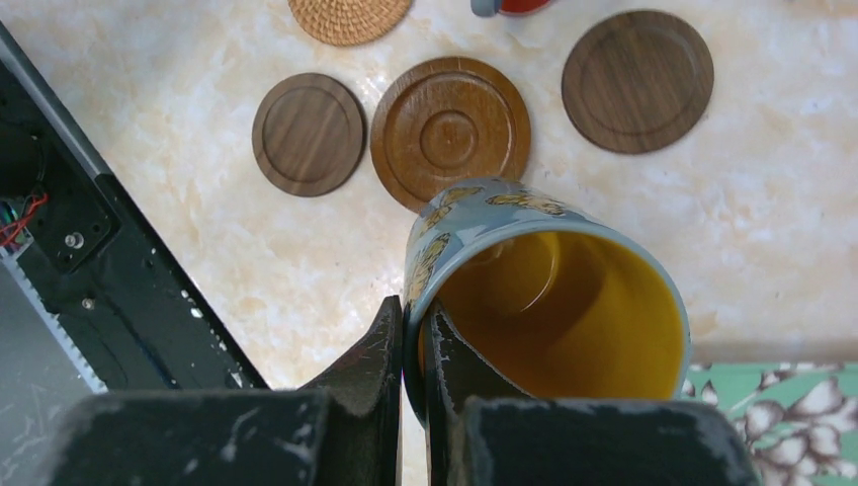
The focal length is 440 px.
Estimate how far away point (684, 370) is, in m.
0.127
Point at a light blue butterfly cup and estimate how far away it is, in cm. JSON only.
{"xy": [559, 296], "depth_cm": 18.8}
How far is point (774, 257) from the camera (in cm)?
26.9
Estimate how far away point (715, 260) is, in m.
0.276
